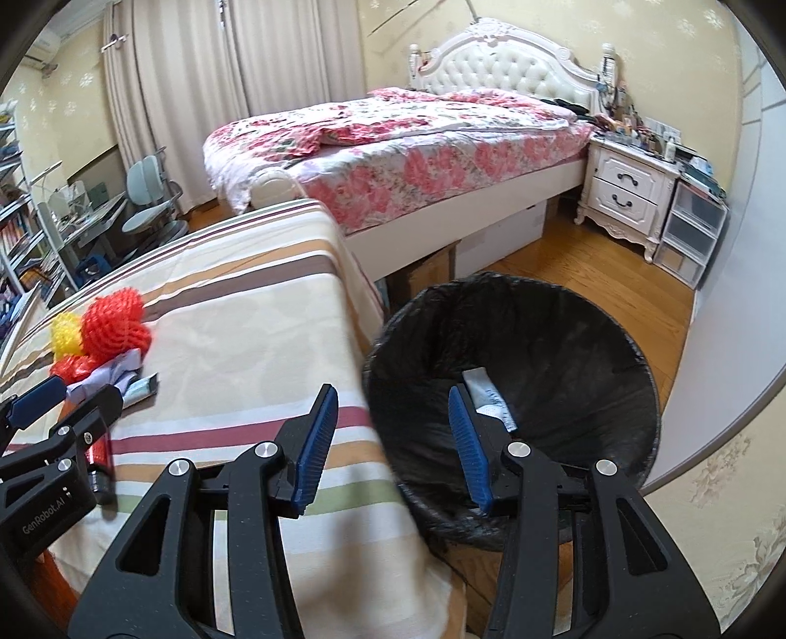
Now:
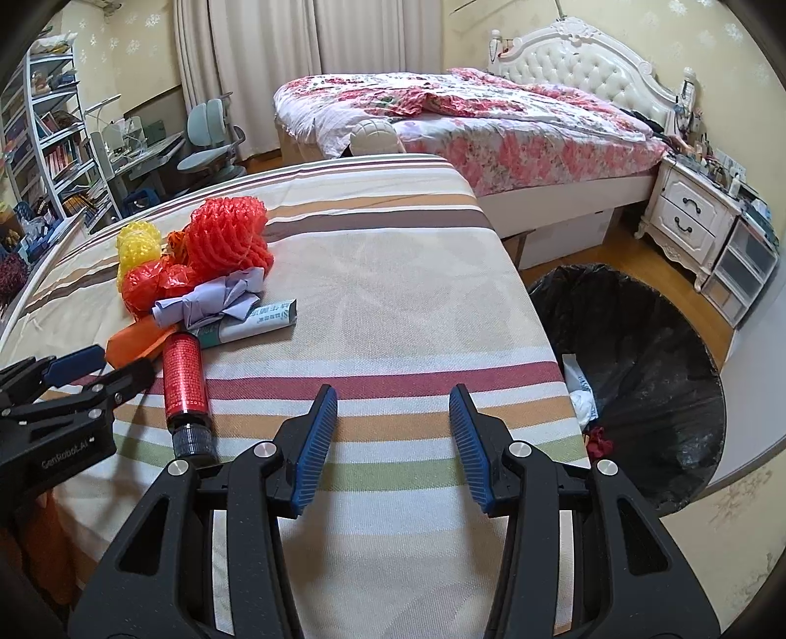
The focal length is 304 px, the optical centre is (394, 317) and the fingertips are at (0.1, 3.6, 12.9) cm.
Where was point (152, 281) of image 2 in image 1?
[66, 372]
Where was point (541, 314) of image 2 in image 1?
[424, 339]
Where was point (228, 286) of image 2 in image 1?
[112, 368]
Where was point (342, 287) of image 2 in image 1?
[190, 357]
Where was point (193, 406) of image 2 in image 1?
[97, 460]
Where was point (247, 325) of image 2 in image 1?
[126, 397]
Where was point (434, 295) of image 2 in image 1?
[252, 354]
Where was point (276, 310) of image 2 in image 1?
[142, 384]
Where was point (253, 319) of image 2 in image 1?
[129, 392]
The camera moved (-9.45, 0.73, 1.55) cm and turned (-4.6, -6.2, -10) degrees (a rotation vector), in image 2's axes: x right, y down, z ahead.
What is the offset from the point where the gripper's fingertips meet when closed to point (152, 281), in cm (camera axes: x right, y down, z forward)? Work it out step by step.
In image 1: (66, 372)
Lens distortion: too large to triangulate
Depth by eye ≈ 13.8 cm
Right of the camera ≈ -14.6 cm
Down from the camera ≈ -2.1 cm
From the fingertips = (right, down, depth) - fingertips = (-14.6, -2.1, 13.8) - (0.1, 3.6, 12.9) = (-14.7, -5.7, 0.9) cm
Between the fingers? no
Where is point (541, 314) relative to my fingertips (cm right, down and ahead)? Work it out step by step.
In image 1: (424, 339)
Lens distortion: too large to triangulate
Depth by eye ≈ 29.3 cm
Right of the camera ≈ 15.5 cm
Down from the camera ≈ -0.4 cm
From the fingertips = (right, down, depth) - fingertips = (15.5, -0.4, 29.3) - (0.1, 3.6, 12.9) = (15.4, -4.0, 16.4) cm
Between the fingers? no
